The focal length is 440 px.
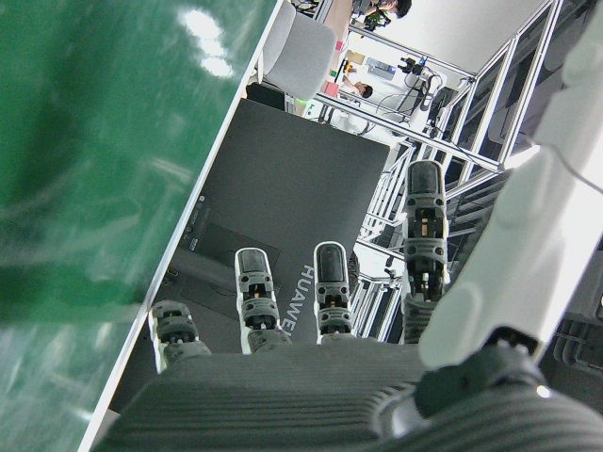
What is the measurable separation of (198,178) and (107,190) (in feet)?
0.33

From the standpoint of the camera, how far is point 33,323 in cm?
12.9

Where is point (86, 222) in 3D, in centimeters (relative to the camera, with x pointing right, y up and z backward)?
(-6.7, 0.2, -13.5)

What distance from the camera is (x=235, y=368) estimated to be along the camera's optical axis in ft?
0.30

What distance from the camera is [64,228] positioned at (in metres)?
0.12

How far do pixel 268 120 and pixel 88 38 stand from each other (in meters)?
0.61

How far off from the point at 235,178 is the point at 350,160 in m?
0.18

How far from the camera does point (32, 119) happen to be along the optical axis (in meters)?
0.09

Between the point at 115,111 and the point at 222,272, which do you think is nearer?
the point at 115,111

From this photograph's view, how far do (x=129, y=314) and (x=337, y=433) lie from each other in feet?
0.58

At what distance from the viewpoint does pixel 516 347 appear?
0.229 feet

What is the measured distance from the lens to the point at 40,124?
0.318ft

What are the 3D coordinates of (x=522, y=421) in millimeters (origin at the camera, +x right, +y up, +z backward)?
(30, -27, -60)

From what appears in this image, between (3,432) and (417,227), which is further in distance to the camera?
(417,227)

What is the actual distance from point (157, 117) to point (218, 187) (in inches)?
21.20

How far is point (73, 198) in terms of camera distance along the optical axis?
4.83 inches

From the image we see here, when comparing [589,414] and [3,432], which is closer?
[589,414]

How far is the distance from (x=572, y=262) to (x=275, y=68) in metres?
2.34

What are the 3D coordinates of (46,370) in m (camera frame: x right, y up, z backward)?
(-0.088, -0.049, -0.149)

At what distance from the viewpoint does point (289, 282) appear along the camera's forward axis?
2.161 feet

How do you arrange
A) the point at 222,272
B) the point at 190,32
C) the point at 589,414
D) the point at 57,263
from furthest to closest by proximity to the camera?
1. the point at 222,272
2. the point at 190,32
3. the point at 57,263
4. the point at 589,414

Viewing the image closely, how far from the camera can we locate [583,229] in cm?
6.9

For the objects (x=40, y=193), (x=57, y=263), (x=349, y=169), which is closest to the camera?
(x=40, y=193)
